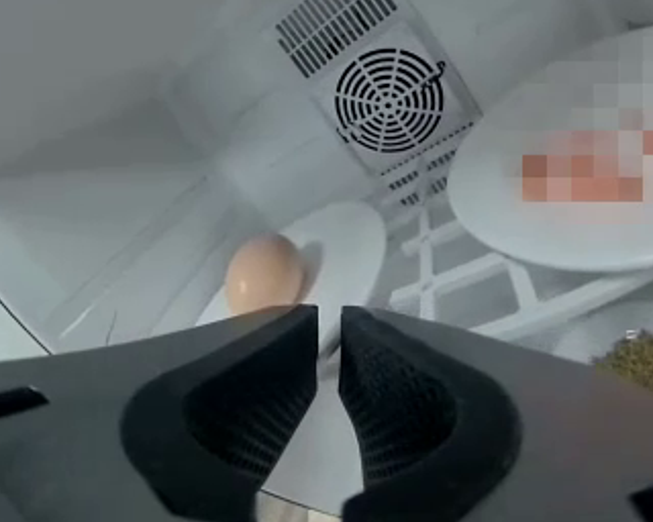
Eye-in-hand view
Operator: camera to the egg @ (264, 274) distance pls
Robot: 163 mm or so.
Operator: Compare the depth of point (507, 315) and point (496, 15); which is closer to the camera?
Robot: The nearer one is point (507, 315).
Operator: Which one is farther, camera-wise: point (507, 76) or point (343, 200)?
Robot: Point (343, 200) lies farther out.
